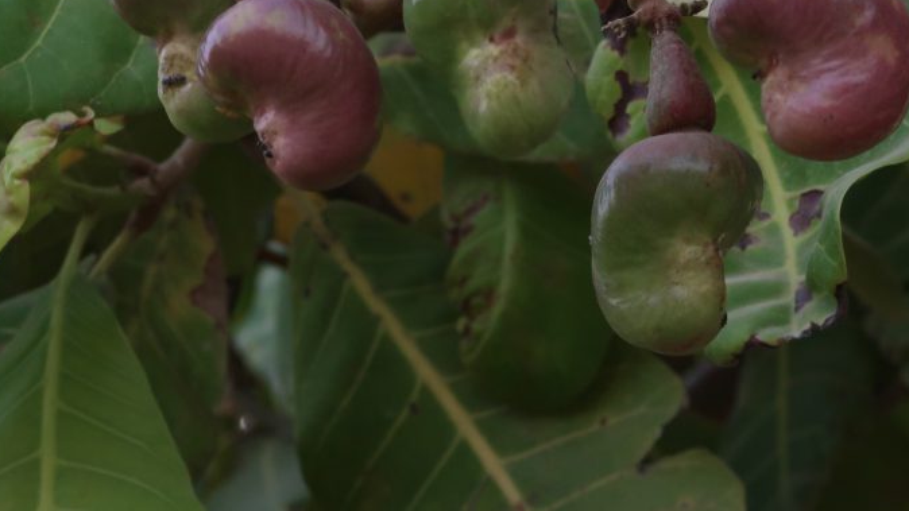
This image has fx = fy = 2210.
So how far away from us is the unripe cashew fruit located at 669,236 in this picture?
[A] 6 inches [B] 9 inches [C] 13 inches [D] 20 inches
[C]
